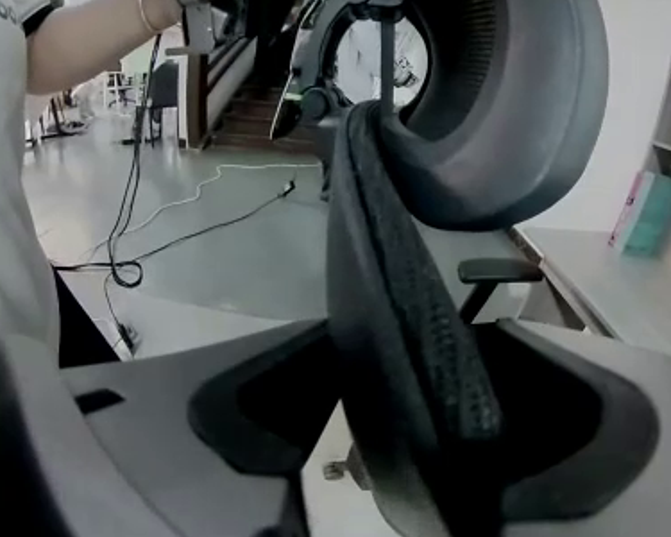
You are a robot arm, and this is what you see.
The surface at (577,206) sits 81.1 cm from the camera.
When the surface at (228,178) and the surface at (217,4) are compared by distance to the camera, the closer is the surface at (217,4).
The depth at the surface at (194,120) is 225.6 cm.
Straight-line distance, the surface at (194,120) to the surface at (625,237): 306.9 cm.
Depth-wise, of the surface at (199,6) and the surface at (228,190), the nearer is the surface at (199,6).
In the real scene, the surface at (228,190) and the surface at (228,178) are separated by 22.2 cm, point to point.
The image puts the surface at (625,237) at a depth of 48.1 cm.
